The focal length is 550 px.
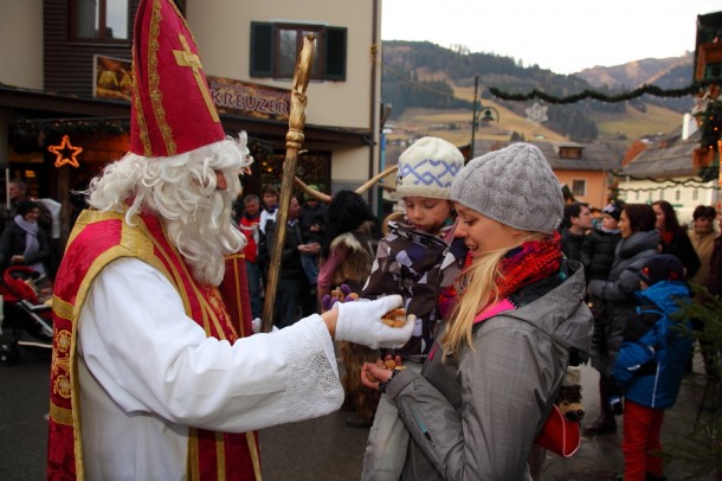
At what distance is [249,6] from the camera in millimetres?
14844

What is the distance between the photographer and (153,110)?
164 centimetres

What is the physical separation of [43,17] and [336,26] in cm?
711

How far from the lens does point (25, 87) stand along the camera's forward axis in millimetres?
12820

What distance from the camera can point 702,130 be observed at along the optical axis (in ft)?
18.2

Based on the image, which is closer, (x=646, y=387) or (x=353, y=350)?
(x=646, y=387)

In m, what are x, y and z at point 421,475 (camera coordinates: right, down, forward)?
(0.20, 0.77, 1.80)

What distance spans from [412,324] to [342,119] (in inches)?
546

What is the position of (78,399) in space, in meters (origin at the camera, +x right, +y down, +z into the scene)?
(-0.81, 0.45, 1.57)

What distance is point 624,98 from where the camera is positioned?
848cm

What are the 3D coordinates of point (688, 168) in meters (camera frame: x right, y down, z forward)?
(18.67, -4.09, 31.39)

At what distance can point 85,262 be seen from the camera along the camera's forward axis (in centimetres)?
154

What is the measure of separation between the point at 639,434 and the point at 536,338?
2.79 meters

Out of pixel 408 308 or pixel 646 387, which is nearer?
pixel 408 308

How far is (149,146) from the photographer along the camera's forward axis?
168cm

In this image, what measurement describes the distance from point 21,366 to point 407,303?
17.9 ft

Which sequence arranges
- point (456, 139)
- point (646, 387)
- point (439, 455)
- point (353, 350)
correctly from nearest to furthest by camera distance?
point (439, 455) < point (646, 387) < point (353, 350) < point (456, 139)

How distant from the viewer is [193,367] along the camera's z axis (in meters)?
1.37

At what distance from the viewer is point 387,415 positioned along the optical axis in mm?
2340

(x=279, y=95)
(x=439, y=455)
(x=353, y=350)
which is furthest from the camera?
(x=279, y=95)

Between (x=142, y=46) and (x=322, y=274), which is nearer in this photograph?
(x=142, y=46)

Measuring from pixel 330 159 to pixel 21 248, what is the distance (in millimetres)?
9430

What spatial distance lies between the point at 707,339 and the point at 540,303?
86.9 inches
